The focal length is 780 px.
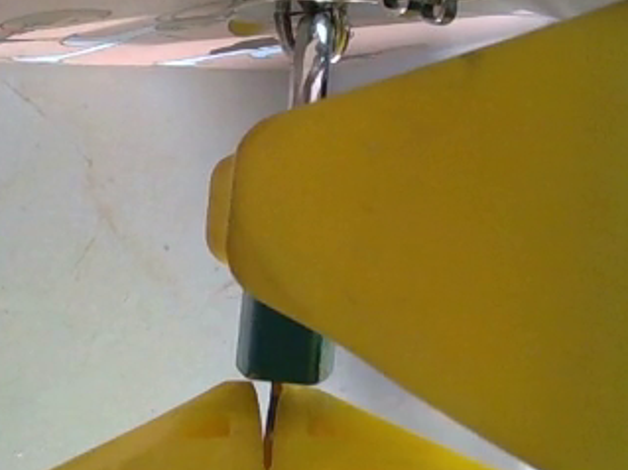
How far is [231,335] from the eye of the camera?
6.59 inches

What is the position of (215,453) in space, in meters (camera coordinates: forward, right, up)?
(0.076, -0.010, -0.021)

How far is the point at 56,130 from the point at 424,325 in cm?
9.0

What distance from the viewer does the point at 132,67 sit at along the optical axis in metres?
0.144

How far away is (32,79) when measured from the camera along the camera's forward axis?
0.123m

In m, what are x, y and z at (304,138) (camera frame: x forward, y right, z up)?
(0.064, -0.001, 0.008)

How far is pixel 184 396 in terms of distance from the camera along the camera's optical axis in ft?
0.503

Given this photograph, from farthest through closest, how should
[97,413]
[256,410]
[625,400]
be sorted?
[97,413], [256,410], [625,400]

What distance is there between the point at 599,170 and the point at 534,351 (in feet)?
0.040

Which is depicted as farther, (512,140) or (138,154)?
(138,154)

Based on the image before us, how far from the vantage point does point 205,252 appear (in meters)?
0.161

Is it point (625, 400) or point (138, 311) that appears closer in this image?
point (625, 400)

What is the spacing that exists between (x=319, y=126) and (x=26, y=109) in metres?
0.075

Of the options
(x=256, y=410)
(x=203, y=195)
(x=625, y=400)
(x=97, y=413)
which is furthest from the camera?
(x=203, y=195)

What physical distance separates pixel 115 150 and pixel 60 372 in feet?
0.131

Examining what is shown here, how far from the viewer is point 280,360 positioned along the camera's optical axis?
0.081 m

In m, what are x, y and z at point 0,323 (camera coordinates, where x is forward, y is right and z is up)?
(0.116, -0.047, -0.013)

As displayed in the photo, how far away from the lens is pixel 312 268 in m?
0.062

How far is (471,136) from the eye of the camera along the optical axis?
56mm

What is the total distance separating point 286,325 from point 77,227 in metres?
0.063

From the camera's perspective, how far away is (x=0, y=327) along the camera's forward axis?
0.382 ft
